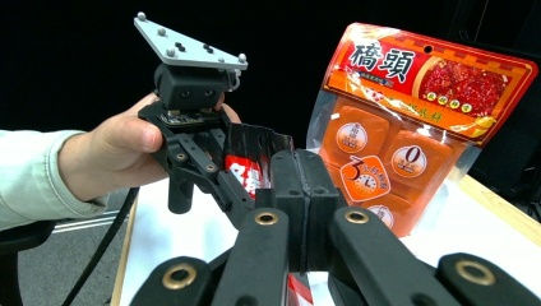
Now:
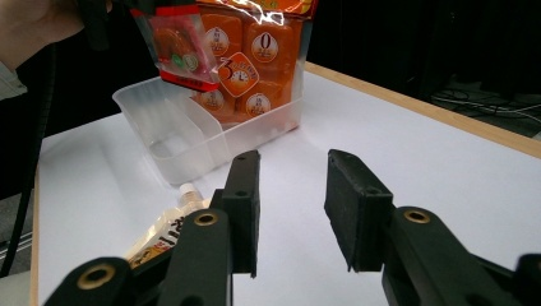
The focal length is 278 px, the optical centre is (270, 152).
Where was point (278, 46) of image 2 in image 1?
[427, 165]
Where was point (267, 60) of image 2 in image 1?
[406, 175]
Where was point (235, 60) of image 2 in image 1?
[367, 163]
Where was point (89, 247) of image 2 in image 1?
out of view
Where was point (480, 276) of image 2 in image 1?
on the gripper
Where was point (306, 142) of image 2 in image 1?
hidden
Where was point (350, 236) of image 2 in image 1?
on the gripper
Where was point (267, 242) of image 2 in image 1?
out of view
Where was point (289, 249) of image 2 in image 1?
out of view
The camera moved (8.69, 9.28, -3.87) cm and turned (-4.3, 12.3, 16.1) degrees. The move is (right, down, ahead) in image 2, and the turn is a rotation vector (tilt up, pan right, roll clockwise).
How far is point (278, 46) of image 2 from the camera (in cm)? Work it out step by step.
Match in image 1: (427, 165)
Lens distortion: small
With the camera's turn undone = (427, 165) rotated by (4.3, -12.3, -16.1) degrees = (352, 112)
Shift in x = 352 - 278 = 74 px
Pixels from centre = 352 - 270 = 82 px
Depth = (focal length * move right - pixels from centre * move ahead) / shift = (278 * 8.69 - 82 * (-3.87)) / 74 = (2415.82 - (-317.34)) / 74 = 2733.16 / 74 = 36.9 cm
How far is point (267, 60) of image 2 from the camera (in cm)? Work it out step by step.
Match in image 1: (406, 175)
Lens distortion: small
With the camera's turn undone = (406, 175) rotated by (4.3, -12.3, -16.1) degrees = (337, 126)
Shift in x = 337 - 267 = 70 px
Pixels from centre = 337 - 270 = 67 px
Depth = (focal length * move right - pixels from centre * move ahead) / shift = (278 * 8.69 - 67 * (-3.87)) / 70 = (2415.82 - (-259.29)) / 70 = 2675.11 / 70 = 38.2 cm
